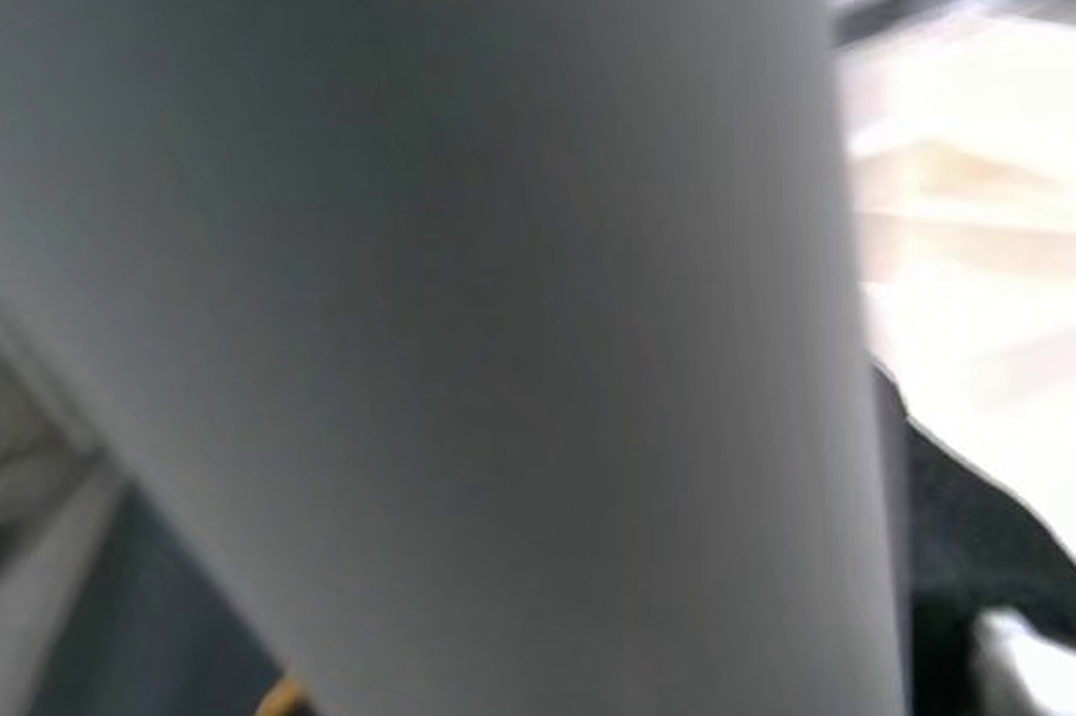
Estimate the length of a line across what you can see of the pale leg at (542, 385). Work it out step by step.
Actual size ≈ 6.1 cm
Opposite edges: (64, 385), (871, 385)
Size in pixels = 871 - 64 = 807 px
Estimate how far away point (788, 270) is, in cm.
5.7
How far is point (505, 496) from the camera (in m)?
0.058
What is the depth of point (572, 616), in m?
0.064
